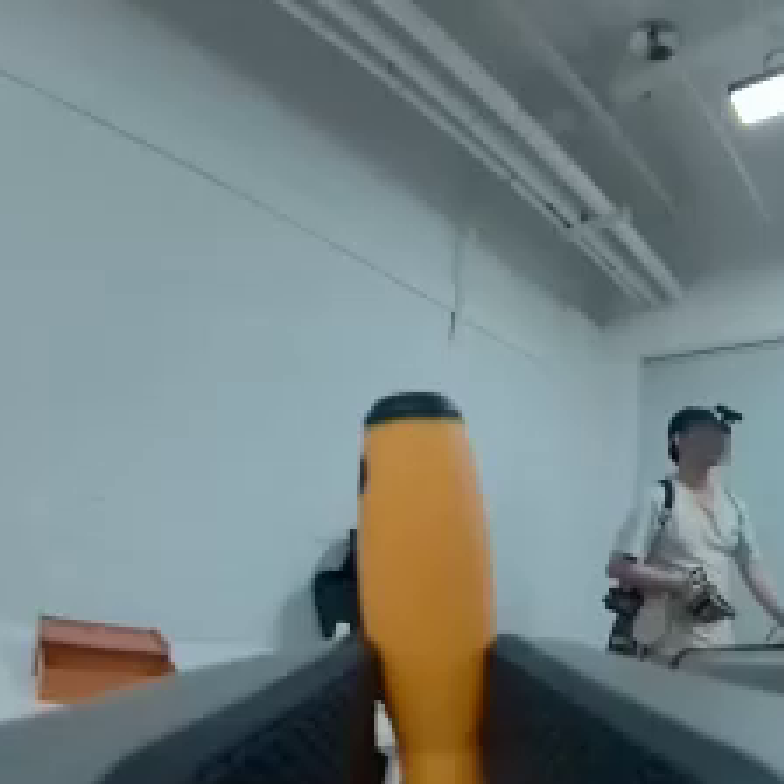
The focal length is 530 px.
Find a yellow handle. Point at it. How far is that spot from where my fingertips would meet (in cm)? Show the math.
Where the fingertips would meet: at (470, 621), depth ≈ 11.0 cm
Yellow handle: at (421, 540), depth ≈ 10.5 cm
Ahead = object depth - fingertip depth = 10.5 - 11.0 = -0.5 cm
Right of the fingertips ≈ -1.0 cm
Down from the fingertips ≈ -2.0 cm
Straight-line distance = √(ahead² + right² + down²) = √((-0.5)² + (-1.0)² + (-2.0)²) = 2.3 cm
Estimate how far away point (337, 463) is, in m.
1.862
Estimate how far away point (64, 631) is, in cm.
80.7
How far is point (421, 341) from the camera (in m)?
2.238
